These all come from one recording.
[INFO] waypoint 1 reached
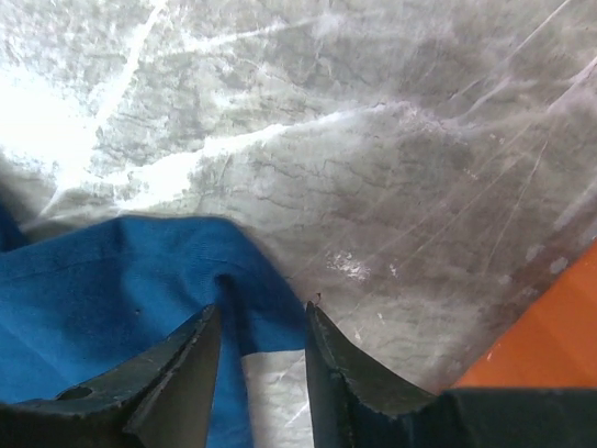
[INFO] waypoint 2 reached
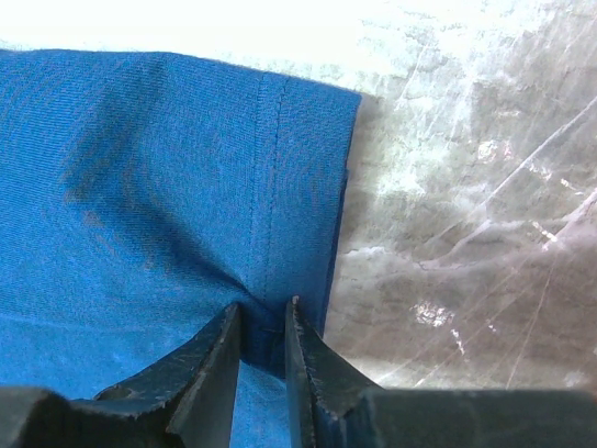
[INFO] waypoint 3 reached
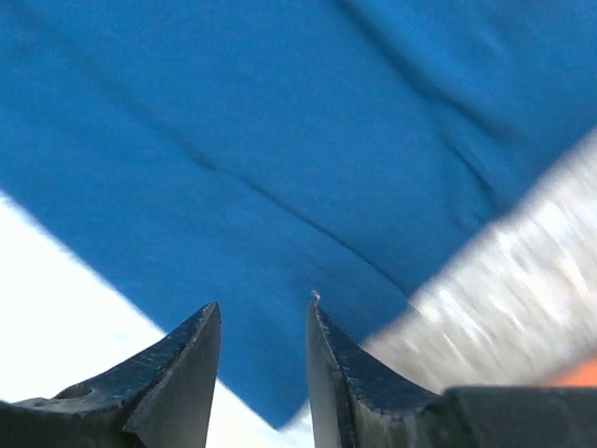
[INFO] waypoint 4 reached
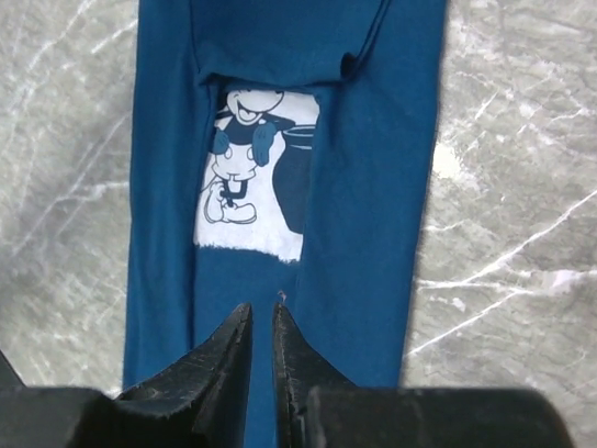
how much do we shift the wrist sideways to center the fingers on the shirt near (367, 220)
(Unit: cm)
right: 6.3 centimeters

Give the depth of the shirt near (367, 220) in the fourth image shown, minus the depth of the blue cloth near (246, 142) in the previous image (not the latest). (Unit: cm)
8.5 centimeters

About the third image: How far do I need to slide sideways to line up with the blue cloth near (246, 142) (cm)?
left: 0.9 centimeters

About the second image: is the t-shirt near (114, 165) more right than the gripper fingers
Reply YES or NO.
NO

